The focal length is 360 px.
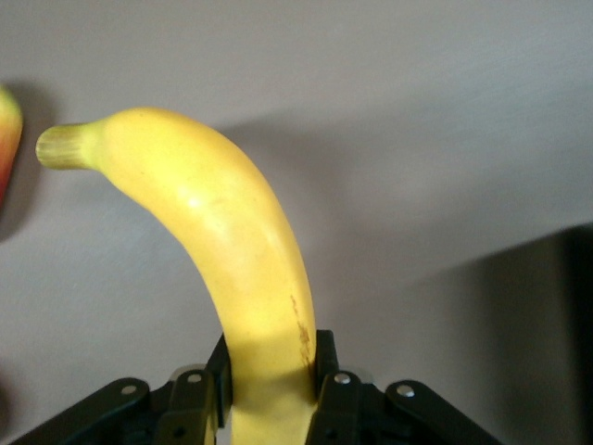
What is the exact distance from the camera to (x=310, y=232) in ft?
0.767

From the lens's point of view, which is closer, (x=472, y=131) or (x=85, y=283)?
(x=472, y=131)

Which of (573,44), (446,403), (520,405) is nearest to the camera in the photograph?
(446,403)

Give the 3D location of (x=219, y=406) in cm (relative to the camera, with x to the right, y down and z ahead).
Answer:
(-2.8, 6.2, 12.3)

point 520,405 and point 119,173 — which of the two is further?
point 520,405

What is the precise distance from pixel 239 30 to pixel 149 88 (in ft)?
0.221

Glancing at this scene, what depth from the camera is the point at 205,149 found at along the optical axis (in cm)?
12.0

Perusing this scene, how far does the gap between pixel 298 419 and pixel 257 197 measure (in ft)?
0.275

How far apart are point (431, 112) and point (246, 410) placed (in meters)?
0.192

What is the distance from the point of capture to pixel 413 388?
10.9 centimetres

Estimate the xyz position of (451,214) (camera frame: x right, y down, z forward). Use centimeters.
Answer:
(9.7, -0.8, 22.8)

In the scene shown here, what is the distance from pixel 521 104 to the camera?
0.712ft

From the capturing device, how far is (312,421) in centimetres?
9.0

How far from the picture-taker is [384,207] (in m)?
0.229

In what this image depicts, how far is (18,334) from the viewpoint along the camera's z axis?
0.253 metres

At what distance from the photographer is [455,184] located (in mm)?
225

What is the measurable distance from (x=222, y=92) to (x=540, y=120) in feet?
0.646
